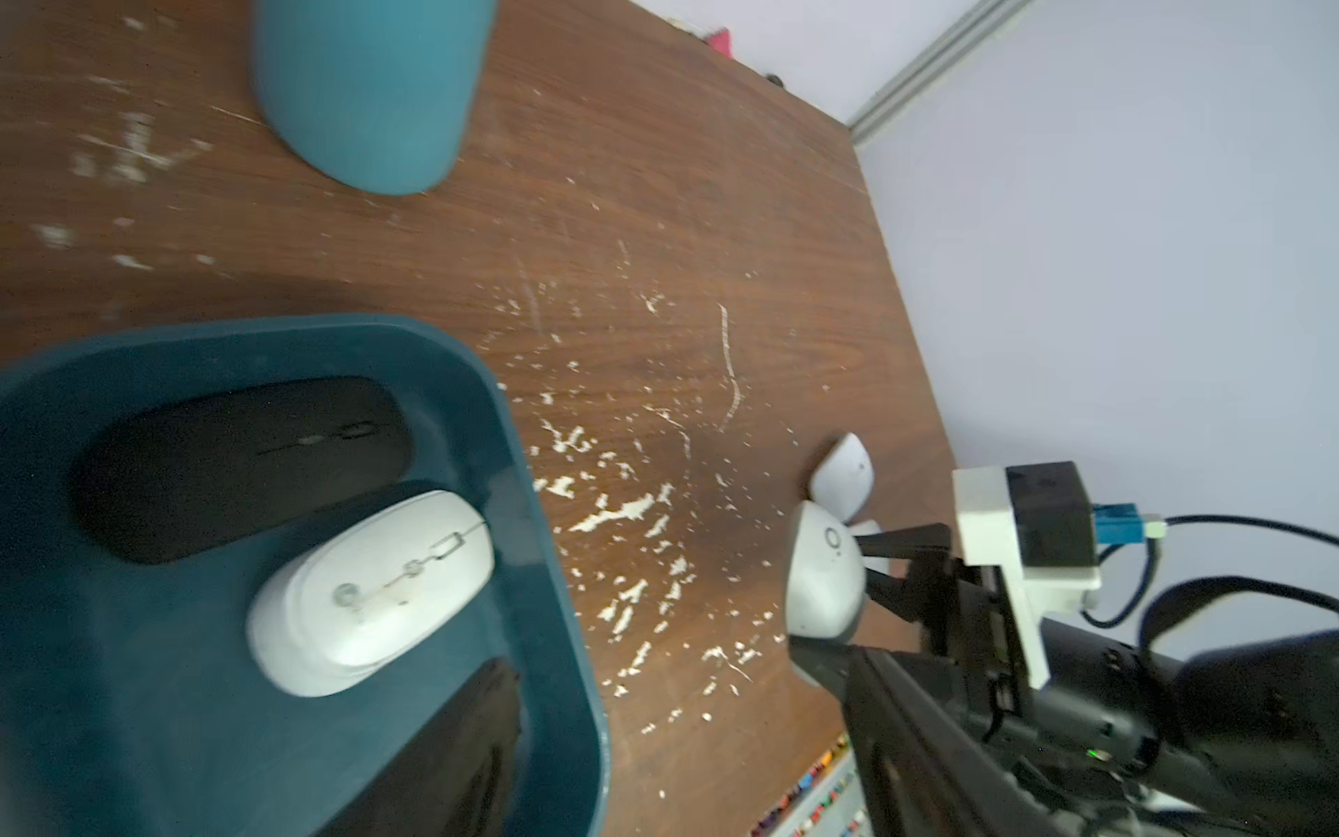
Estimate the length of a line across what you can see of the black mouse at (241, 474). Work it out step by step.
True size ~ 5.6 cm
Edge pixels: (215, 392), (260, 531)
Apparent size = sqrt((260 - 215)**2 + (531 - 392)**2) = 146 px
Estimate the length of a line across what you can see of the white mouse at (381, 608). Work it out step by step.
True size ~ 5.6 cm
Edge pixels: (334, 536), (408, 649)
Apparent size = sqrt((408 - 334)**2 + (649 - 536)**2) = 135 px
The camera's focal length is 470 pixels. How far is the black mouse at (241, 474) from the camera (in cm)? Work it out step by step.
Distance from the camera = focal length * true size / apparent size = 470 * 5.6 / 146 = 18.0 cm
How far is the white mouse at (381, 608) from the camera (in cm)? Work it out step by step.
Distance from the camera = focal length * true size / apparent size = 470 * 5.6 / 135 = 19.5 cm
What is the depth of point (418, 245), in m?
0.29
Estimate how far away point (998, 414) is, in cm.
67.7
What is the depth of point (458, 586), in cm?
23.0
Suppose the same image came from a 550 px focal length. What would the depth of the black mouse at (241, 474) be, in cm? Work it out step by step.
Distance from the camera = focal length * true size / apparent size = 550 * 5.6 / 146 = 21.1 cm
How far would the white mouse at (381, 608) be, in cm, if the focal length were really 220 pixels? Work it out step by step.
Distance from the camera = focal length * true size / apparent size = 220 * 5.6 / 135 = 9.1 cm
